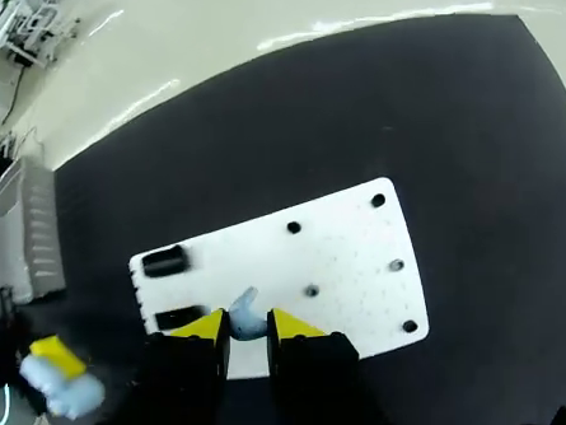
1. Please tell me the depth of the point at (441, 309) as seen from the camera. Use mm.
216
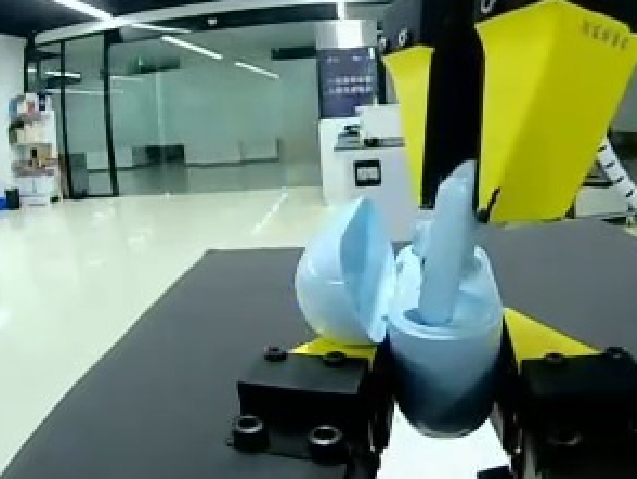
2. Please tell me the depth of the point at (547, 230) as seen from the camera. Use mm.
680
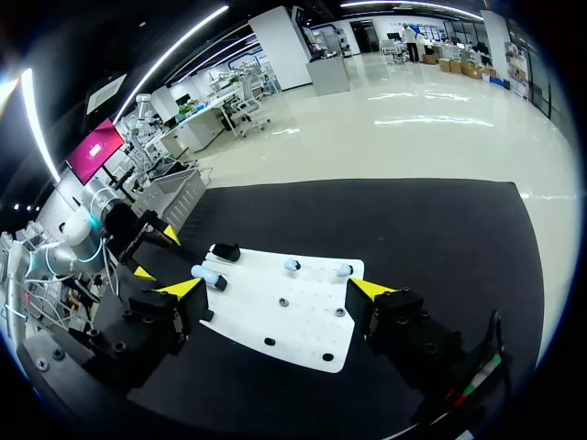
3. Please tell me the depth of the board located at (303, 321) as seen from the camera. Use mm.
227
